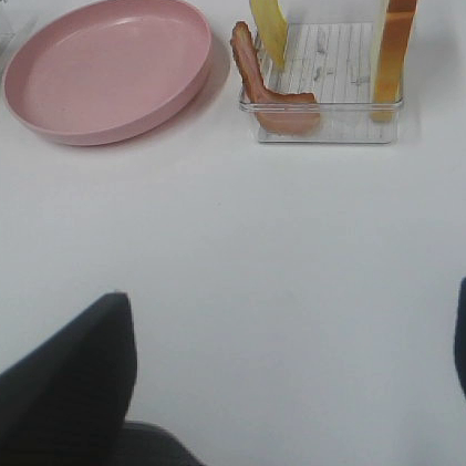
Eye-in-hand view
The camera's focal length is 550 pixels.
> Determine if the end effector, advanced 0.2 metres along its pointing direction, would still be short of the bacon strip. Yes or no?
yes
